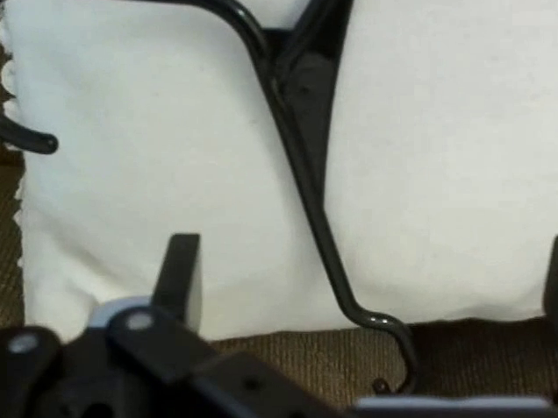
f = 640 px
Check whether the distance from the camera to the spot at x=319, y=159 exceeds 90 mm.
Yes.

I need to know which of the spot at x=32, y=167 and the spot at x=301, y=180 is farther from the camera.
spot at x=32, y=167

Along the viewing direction, how far away is the spot at x=142, y=158? Measure in millimeters. Digits only.
219

Measure the straight-line distance from the spot at x=446, y=91 to the spot at x=319, y=159. Measure in millimeters. Digits only.
44

